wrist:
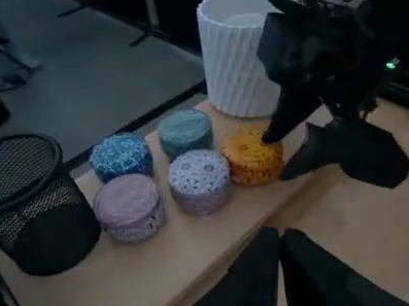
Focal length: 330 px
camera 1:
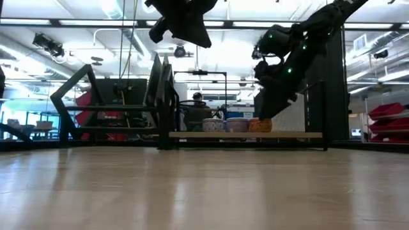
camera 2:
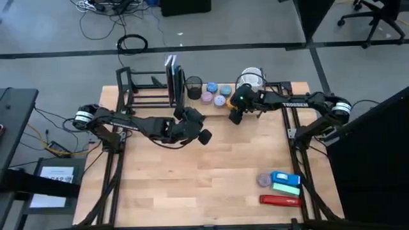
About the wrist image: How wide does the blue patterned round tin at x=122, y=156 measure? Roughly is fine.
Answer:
Somewhere near 0.06 m.
